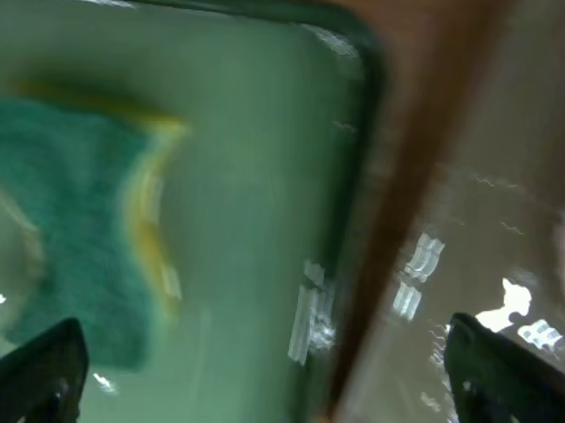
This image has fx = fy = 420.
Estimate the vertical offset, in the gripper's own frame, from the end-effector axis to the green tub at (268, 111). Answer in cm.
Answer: 2.3 cm up
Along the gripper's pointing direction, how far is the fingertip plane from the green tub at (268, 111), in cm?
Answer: 10.4 cm
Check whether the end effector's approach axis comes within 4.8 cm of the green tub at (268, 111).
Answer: yes
